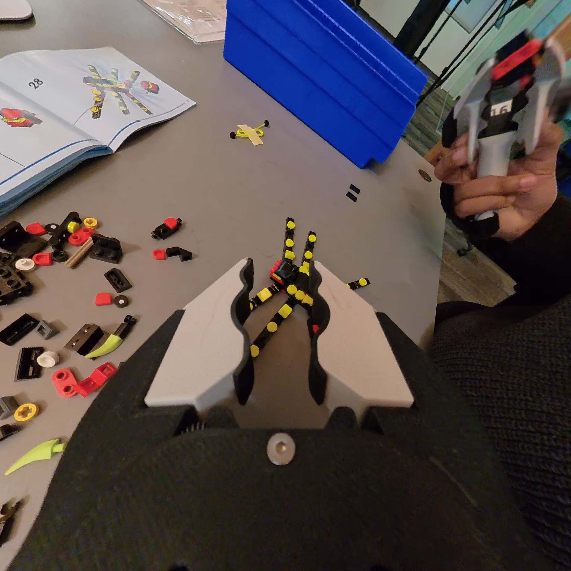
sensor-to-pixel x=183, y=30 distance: 33.7 centimeters.
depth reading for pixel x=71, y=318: 14.1 centimeters.
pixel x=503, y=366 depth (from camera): 19.1 centimeters.
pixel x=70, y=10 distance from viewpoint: 26.2 centimeters.
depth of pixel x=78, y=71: 21.9 centimeters.
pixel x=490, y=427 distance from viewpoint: 16.8 centimeters.
